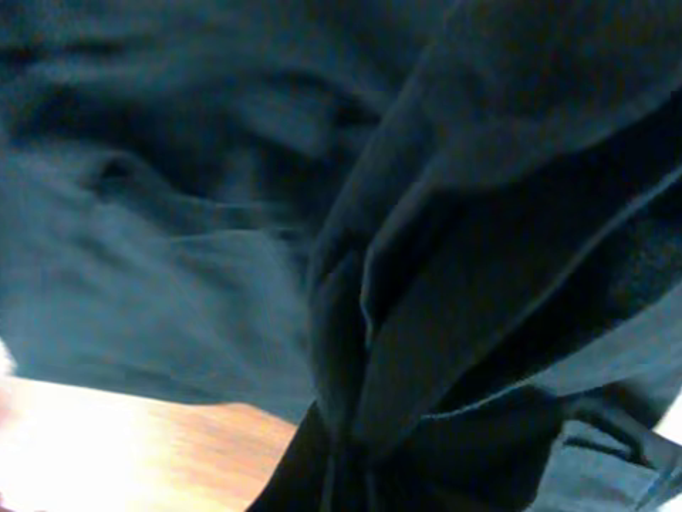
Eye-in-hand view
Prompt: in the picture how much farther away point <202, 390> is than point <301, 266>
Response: About 4.3 cm

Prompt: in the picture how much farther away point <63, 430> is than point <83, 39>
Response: About 8.8 cm

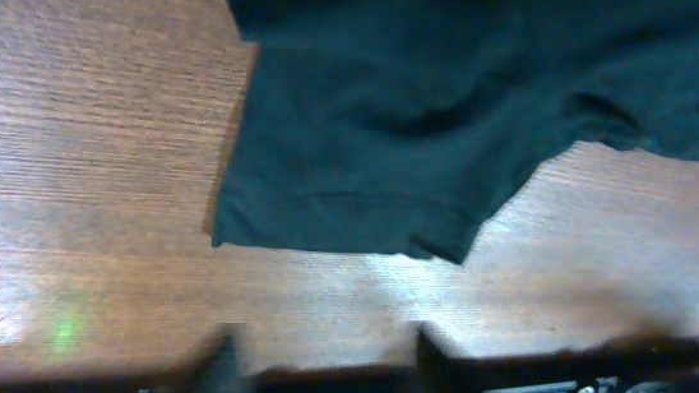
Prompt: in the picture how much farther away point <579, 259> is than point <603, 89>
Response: About 7.8 cm

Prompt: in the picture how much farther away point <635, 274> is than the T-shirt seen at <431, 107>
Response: About 12.5 cm

